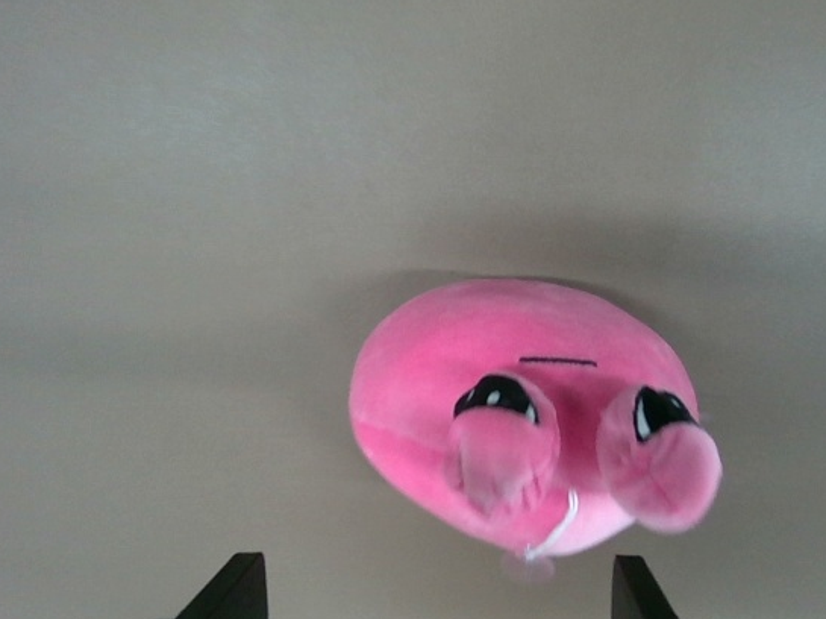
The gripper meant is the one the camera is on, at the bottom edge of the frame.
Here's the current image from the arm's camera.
1. How far must the end effector travel sideways and vertically to aim directly at the toy seen at [517, 405], in centimetres? Number only. Count right and up as positive.
2.6, 4.3
2. Tell me the distance from the viewpoint to the toy seen at [517, 405]. Give it in centimetres. Number only.
21.7
